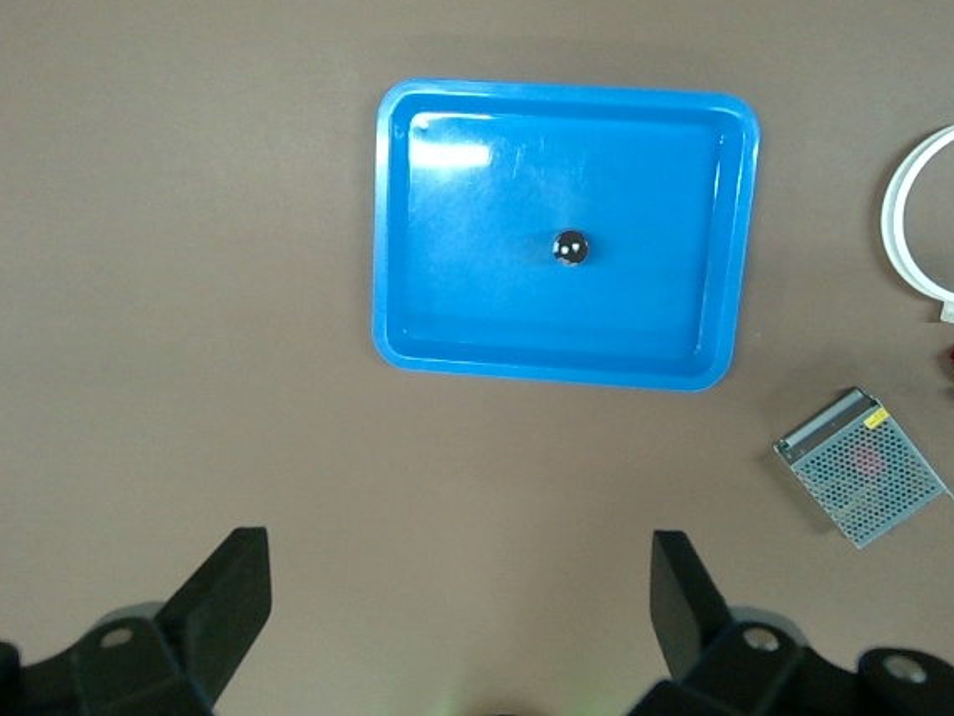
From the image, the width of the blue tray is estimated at 0.34 meters.
